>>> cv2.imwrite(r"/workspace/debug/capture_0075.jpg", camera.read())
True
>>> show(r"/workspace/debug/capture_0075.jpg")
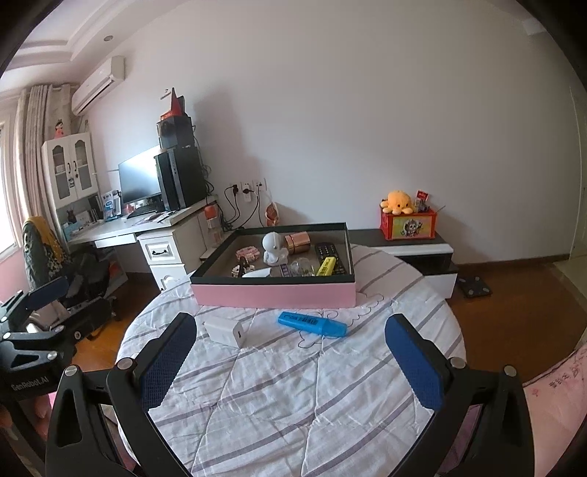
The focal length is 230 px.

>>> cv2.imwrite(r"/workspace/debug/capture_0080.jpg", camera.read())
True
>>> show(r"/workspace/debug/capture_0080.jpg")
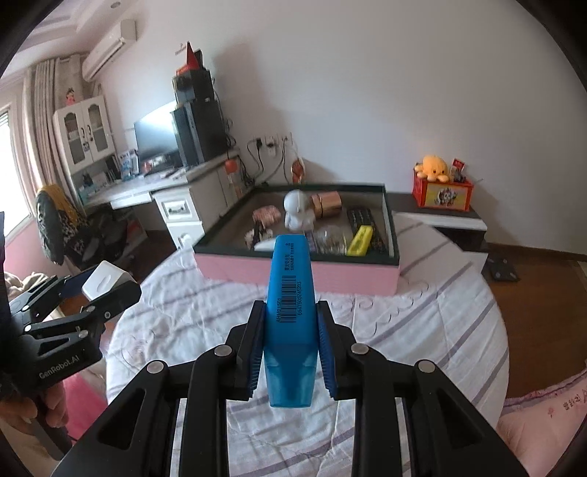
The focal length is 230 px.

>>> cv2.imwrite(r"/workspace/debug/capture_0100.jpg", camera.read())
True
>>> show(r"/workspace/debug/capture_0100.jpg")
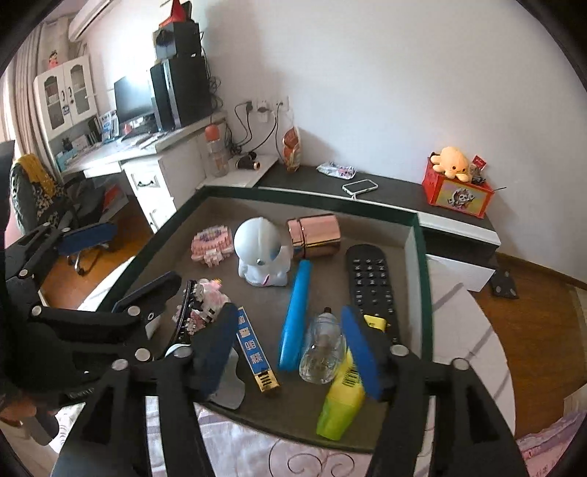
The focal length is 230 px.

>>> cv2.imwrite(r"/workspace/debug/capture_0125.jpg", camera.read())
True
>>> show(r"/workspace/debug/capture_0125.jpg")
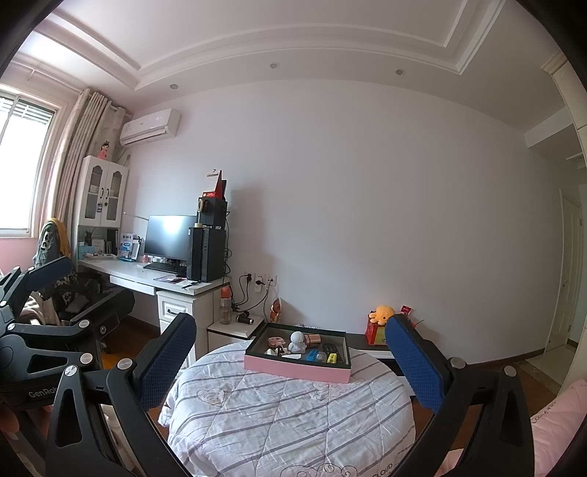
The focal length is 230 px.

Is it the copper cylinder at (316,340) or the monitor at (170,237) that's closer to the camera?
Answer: the copper cylinder
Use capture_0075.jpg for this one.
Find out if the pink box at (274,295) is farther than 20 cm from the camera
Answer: yes
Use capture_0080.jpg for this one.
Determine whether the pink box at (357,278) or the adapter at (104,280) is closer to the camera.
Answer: the adapter
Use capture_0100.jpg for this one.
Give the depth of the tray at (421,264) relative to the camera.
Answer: roughly 17.9 cm
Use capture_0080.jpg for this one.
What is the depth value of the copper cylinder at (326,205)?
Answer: roughly 39.5 cm
